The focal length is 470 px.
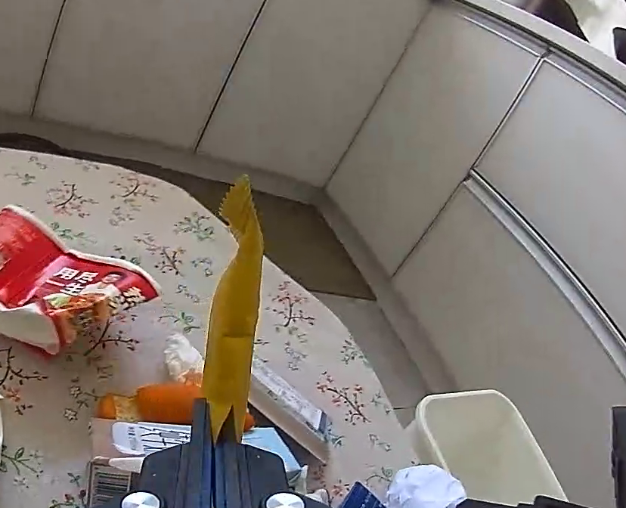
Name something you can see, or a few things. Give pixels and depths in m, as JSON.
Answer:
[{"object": "paper ball", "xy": [425, 497], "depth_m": 0.292}, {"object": "orange carrot", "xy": [167, 399], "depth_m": 0.274}, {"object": "yellow snack wrapper", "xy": [234, 303], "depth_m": 0.112}, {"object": "red noodle cup", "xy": [50, 289], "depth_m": 0.264}]

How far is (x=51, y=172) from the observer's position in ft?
1.386

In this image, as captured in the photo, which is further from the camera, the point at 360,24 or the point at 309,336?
the point at 360,24

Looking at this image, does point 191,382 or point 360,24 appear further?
point 360,24

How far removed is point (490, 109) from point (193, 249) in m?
0.756

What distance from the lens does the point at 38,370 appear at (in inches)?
10.34

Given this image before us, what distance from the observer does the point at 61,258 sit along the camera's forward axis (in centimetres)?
29.1

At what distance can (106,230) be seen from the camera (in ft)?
1.327

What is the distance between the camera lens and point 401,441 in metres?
0.402

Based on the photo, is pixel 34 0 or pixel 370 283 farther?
pixel 370 283

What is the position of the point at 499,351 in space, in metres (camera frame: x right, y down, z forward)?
(0.362, 0.175, 0.828)

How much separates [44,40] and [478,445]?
1.061 meters

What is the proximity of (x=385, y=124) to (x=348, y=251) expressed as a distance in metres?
0.359

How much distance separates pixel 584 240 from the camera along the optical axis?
0.726m

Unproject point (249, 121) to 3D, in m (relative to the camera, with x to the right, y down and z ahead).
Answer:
(-0.148, -0.328, 1.110)

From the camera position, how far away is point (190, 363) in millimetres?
306

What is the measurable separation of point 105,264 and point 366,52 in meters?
1.000

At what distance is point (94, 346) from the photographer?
0.304 meters
